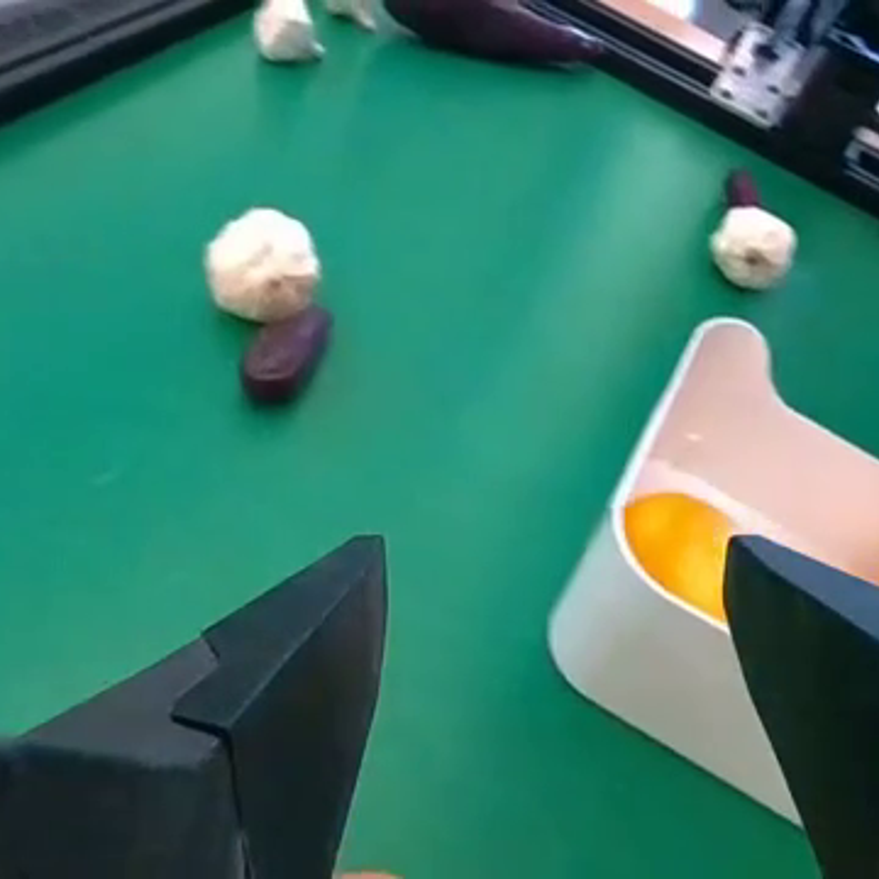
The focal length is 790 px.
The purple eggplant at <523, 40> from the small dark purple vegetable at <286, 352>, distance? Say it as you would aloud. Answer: thirty-five centimetres
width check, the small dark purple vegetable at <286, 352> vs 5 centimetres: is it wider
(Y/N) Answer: N
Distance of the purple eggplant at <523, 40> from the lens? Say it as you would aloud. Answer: fifty-four centimetres
